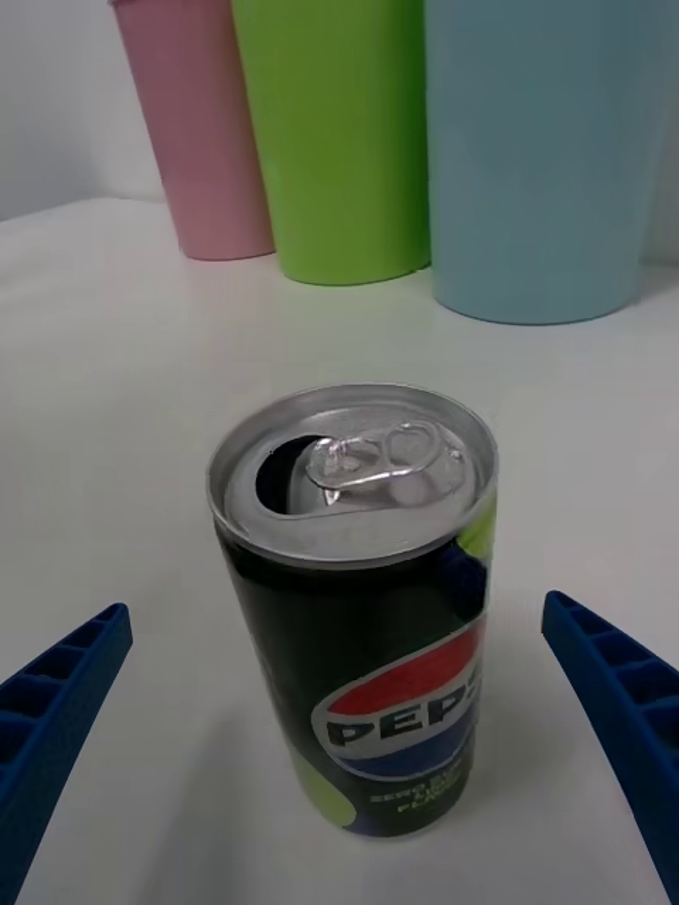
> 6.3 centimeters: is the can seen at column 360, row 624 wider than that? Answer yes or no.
no
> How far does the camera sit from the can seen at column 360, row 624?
87 millimeters
